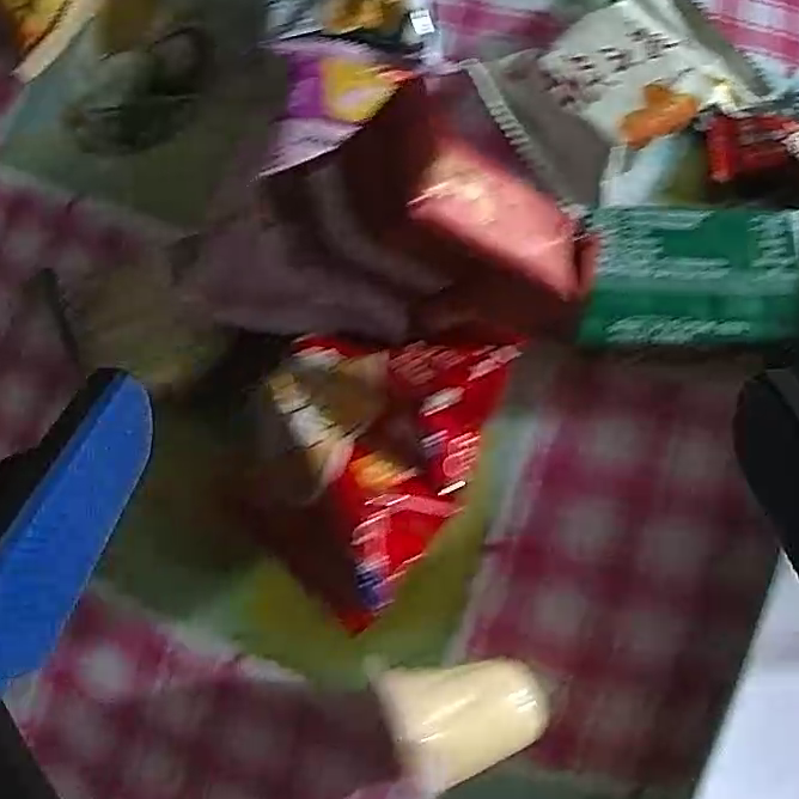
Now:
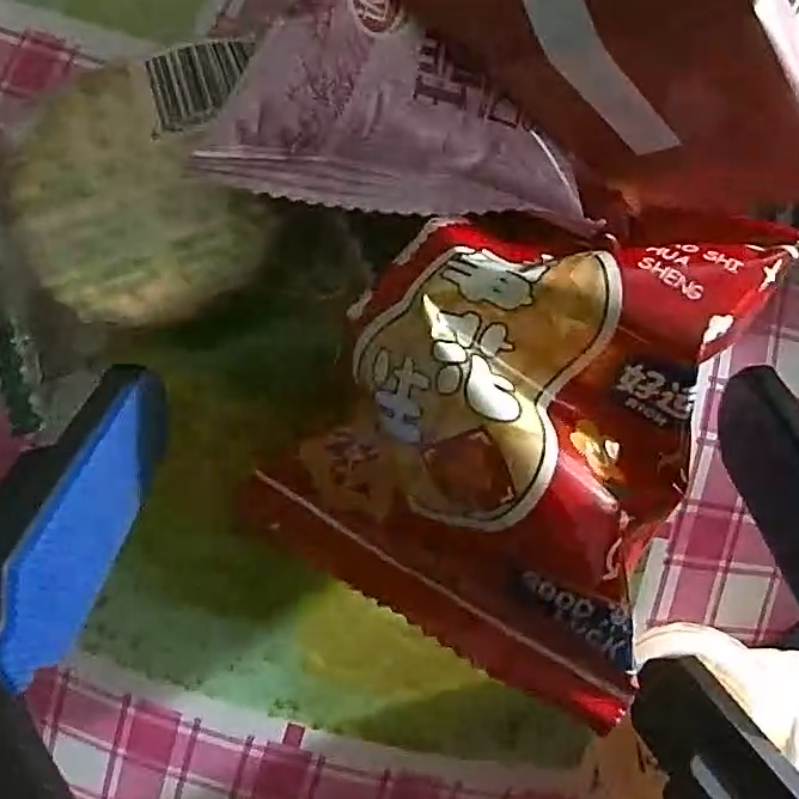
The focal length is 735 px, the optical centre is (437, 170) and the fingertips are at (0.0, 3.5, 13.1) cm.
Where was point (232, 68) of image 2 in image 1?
[199, 250]
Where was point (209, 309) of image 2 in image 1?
[198, 386]
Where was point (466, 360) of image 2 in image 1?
[290, 412]
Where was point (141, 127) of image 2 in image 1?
[163, 283]
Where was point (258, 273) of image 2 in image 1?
[222, 365]
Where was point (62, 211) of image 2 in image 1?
[121, 329]
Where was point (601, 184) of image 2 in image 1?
[420, 310]
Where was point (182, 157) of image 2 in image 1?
[180, 300]
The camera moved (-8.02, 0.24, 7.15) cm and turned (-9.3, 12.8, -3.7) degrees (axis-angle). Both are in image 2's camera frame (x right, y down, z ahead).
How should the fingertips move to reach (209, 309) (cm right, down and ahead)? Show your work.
Match in image 1: (198, 386)
Lens distortion: too large to triangulate
Estimated depth ≈ 11.8 cm
Right of the camera ≈ -3.8 cm
Down from the camera ≈ 2.3 cm
From the fingertips = (right, down, depth) - fingertips = (-3.8, 2.3, 11.8) - (0.0, 3.5, 13.1) = (-3.8, -1.2, -1.3) cm
Would closing now pinch that exact spot? maybe
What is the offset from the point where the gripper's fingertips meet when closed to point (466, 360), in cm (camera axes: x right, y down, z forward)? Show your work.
Match in image 1: (290, 412)
Lens distortion: small
With the camera's turn undone = (290, 412) rotated by (9.3, -12.8, 3.7) degrees = (105, 282)
Parallax in x = 105 - 466 = -361 px
Pixels from centre = 105 - 437 = -332 px
Depth = (focal length · move right - pixels from centre · move ahead) / parallax = (735 · (-8.02) - (-332) · 7.15) / (-361) = (-5894.7 - (-2373.8)) / (-361) = -3520.9 / (-361) = 9.8 cm
Right of the camera = (x - centre x) · depth / focal length = (466 - 437) · 9.8 / 735 = 0.4 cm
Down from the camera = (y - centre y) · depth / focal length = (360 - 170) · 9.8 / 735 = 2.5 cm
From the fingertips = (right, down, depth) - fingertips = (0.4, 2.5, 9.8) - (0.0, 3.5, 13.1) = (0.4, -1.0, -3.3) cm
Would closing now pinch that exact spot? maybe
